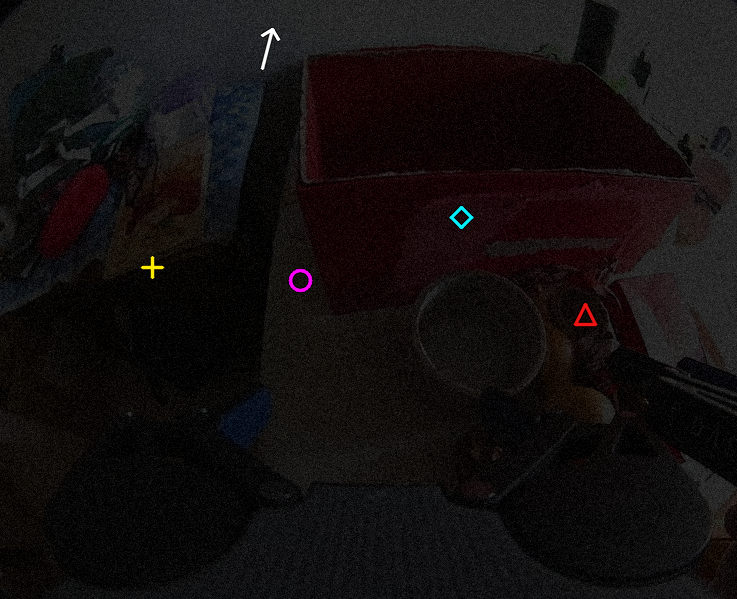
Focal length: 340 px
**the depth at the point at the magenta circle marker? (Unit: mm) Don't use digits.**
Two hundred seventy-eight millimetres.

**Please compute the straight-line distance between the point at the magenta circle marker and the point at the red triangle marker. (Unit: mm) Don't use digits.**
Two hundred twenty-six millimetres.

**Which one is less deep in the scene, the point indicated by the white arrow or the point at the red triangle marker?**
The point at the red triangle marker.

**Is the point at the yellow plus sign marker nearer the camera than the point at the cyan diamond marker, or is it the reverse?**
The point at the cyan diamond marker.

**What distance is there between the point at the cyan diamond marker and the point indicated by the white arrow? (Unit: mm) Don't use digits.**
Six hundred twenty-two millimetres.

